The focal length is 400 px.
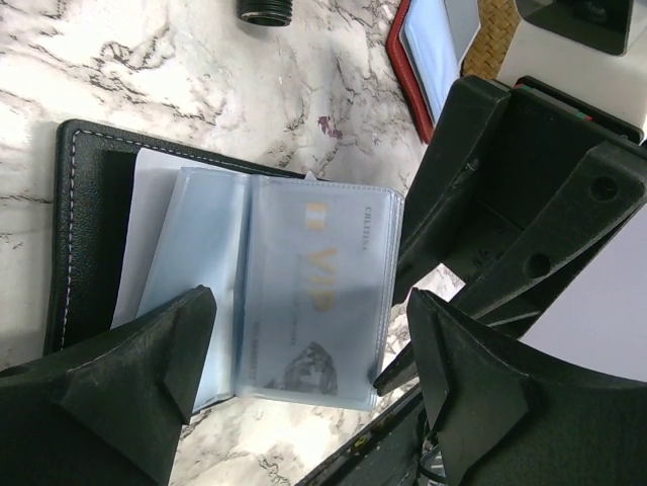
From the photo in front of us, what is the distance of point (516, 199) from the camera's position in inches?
6.60

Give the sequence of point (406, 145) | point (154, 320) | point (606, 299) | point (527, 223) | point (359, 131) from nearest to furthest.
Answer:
point (154, 320), point (527, 223), point (359, 131), point (406, 145), point (606, 299)

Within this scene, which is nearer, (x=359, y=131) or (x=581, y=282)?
(x=359, y=131)

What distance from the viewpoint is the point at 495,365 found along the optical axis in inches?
3.08

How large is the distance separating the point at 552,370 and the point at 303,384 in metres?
0.109

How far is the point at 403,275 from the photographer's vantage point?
187mm

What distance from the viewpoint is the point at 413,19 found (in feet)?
0.896

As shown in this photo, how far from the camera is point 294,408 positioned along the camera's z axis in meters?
0.224

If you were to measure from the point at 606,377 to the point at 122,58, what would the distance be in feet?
0.489

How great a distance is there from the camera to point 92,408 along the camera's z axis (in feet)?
0.243

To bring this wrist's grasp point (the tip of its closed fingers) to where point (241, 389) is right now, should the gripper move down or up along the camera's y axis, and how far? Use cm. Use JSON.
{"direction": "down", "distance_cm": 4.2}

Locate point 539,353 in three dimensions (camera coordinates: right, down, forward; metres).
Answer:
(0.046, 0.023, 0.086)

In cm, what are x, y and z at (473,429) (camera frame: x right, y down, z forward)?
(3.2, 4.0, 8.7)

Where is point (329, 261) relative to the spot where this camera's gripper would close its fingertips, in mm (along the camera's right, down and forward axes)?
(8, -13, 9)

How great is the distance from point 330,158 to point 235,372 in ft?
0.407

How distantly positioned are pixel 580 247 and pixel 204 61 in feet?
0.486

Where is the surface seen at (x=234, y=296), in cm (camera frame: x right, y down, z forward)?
(-3.8, 2.0, 16.4)

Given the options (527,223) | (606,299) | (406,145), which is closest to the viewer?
(527,223)

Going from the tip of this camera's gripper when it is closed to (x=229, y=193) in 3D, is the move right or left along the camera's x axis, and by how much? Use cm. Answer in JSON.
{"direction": "left", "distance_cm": 3.0}

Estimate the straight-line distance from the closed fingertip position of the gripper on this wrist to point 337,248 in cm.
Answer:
2.3

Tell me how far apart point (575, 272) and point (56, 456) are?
0.552 ft

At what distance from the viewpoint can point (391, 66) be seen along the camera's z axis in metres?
0.275

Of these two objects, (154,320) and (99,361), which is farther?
(154,320)

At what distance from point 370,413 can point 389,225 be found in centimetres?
21.2

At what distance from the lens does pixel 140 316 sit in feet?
0.365

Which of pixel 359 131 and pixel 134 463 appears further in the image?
pixel 359 131

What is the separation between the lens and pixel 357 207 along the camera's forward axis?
0.154m
